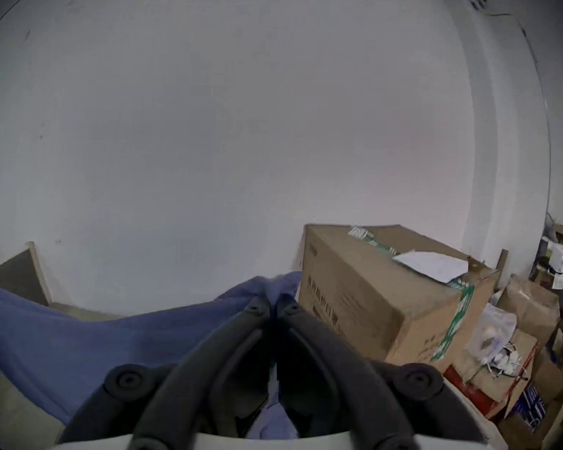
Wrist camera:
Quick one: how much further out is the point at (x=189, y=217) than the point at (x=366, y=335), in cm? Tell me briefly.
It's 32.6 centimeters deeper.

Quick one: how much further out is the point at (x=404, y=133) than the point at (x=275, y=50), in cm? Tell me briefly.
It's 22.3 centimeters deeper.

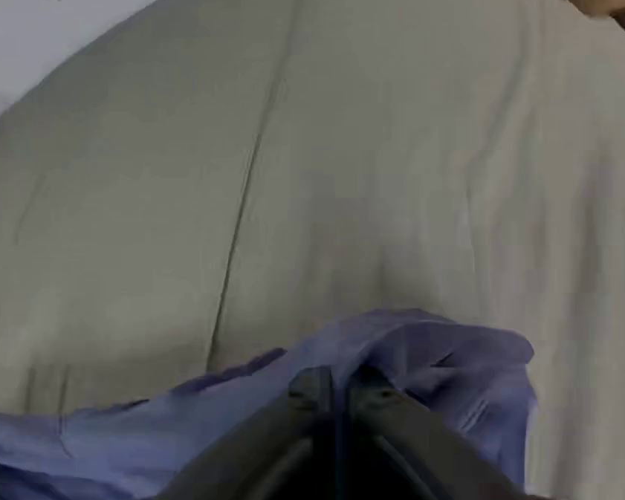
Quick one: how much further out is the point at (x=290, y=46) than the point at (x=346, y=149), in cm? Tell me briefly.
It's 11.2 centimeters deeper.

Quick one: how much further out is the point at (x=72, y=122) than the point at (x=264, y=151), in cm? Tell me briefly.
It's 26.0 centimeters deeper.

